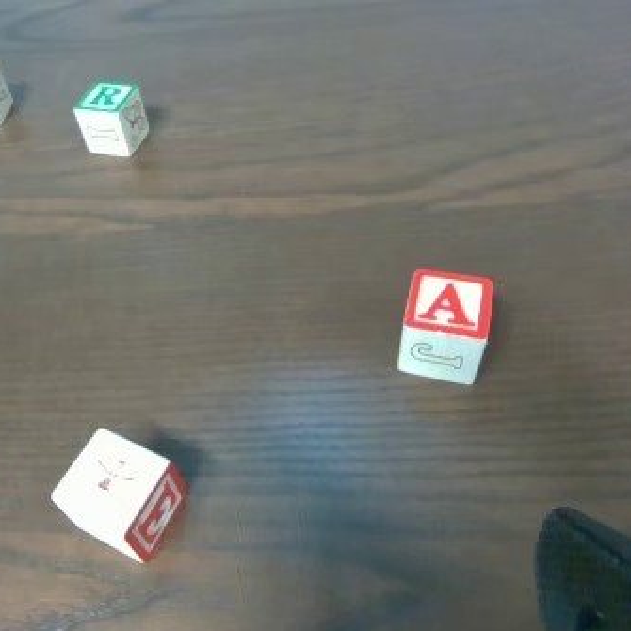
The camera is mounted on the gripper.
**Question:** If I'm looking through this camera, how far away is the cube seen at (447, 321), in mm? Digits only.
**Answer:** 222

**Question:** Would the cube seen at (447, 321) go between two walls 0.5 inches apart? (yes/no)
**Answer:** No.

